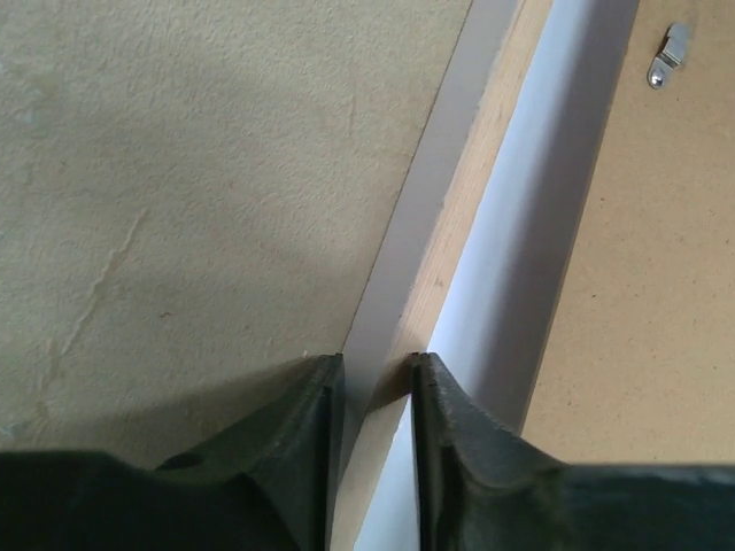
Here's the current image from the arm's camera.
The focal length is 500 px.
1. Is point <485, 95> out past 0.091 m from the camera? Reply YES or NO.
YES
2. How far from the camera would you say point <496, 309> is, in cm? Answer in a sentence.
Point <496, 309> lies at roughly 17.9 cm from the camera.
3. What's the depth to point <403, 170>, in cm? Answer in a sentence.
From the viewpoint of this photo, point <403, 170> is 15.7 cm away.
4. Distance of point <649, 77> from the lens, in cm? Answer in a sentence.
Along the camera's viewing axis, point <649, 77> is 19.6 cm out.
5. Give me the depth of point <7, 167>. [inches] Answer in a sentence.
The distance from the camera to point <7, 167> is 4.0 in.
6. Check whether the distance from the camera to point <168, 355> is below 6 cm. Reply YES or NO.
NO
